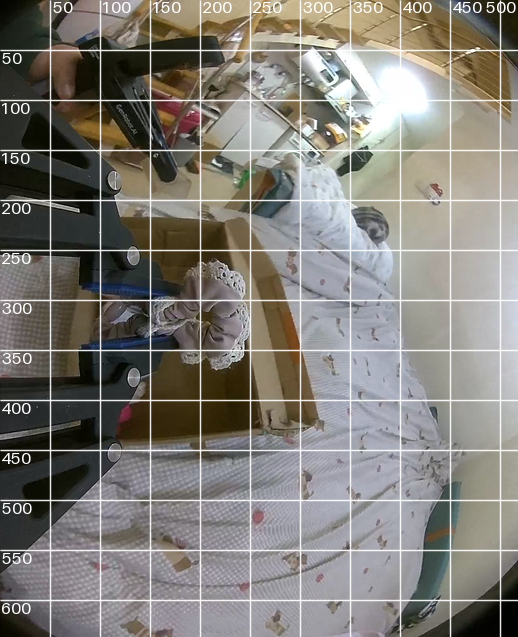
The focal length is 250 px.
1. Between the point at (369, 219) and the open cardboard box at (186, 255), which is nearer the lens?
open cardboard box at (186, 255)
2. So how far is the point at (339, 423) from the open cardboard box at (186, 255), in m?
0.514
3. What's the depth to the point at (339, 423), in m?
0.531
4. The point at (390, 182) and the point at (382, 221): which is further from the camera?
point at (390, 182)
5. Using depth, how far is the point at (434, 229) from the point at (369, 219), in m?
0.731
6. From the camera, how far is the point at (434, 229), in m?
1.206
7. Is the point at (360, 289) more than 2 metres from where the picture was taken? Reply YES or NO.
NO
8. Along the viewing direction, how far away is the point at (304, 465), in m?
0.384
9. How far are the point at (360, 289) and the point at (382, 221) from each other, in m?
0.436
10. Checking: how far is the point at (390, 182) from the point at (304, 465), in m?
1.993
